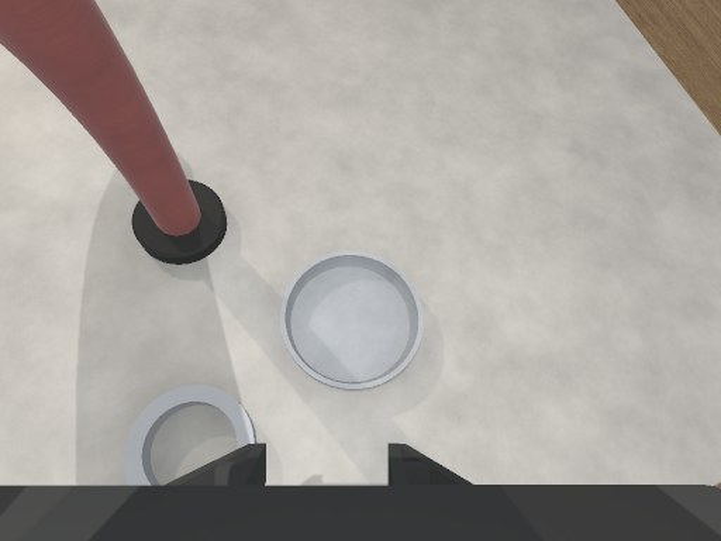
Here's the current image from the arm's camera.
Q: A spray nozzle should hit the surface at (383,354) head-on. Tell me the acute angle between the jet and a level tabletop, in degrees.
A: 90
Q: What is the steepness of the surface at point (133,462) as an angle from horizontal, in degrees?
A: 0
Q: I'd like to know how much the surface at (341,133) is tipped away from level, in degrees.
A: 0
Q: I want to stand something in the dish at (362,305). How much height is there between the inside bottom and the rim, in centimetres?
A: 1.9
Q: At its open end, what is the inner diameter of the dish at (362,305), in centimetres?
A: 12.8
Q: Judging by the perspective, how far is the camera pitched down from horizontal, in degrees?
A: 67
